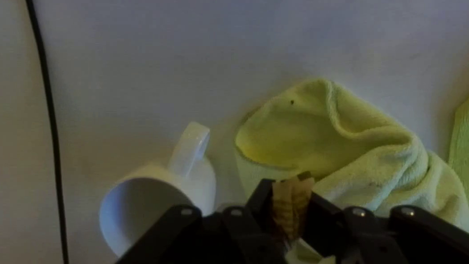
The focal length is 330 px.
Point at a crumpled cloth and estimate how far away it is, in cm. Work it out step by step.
Position in the image: (355, 163)
Opposite edges: (237, 128), (449, 166)
Size in the image = √((449 − 237)² + (166 − 128)²) = 215 px
True size ≈ 18.3 cm
Distance from the camera = focal length × true size / size in the image = 330 × 18.3 / 215 = 28.1 cm
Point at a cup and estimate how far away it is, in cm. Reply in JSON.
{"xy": [201, 181], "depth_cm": 26.4}
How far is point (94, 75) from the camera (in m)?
0.33
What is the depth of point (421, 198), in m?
0.26
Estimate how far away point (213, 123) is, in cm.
31.8
